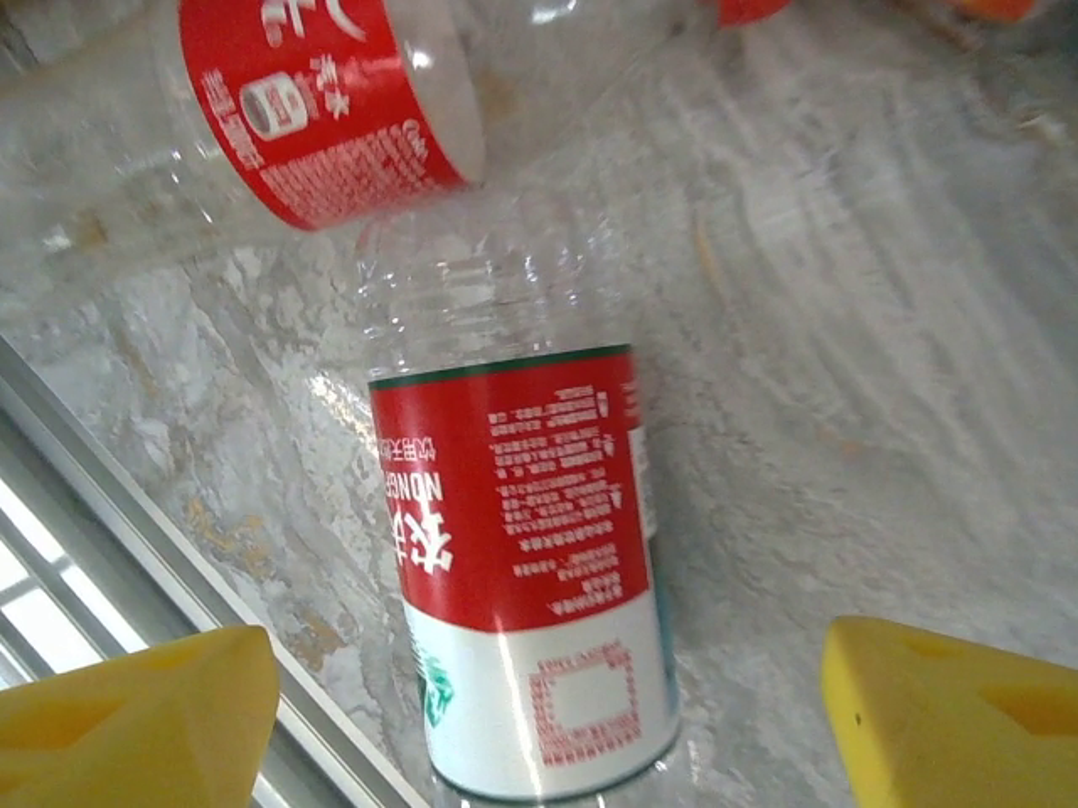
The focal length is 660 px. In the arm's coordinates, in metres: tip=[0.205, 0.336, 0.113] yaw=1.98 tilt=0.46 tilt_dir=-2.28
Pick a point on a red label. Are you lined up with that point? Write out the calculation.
Red label: pixel (507, 455)
Where the gripper would land: (588, 575)
Gap right in the image ~ -0.015 m
Gap up in the image ~ 0.024 m
Image right, in the arm's axes = (cos(yaw), sin(yaw)) = (cos(1.98), sin(1.98)) = (-0.398, 0.917)
Image up, in the arm's axes = (-sin(yaw), cos(yaw)) = (-0.917, -0.398)
Move = gap right * image right + gap up * image up = -0.015 * (-0.398, 0.917) + 0.024 * (-0.917, -0.398) = (-0.016, -0.023) m
New position = tip + move = (0.205, 0.336) + (-0.016, -0.023) = (0.189, 0.313) m
Length of the move = sqrt((-0.016)**2 + (-0.023)**2) = 0.028 m
Lined up (within 0.02 m)? 0.028 >= 0.02, so no
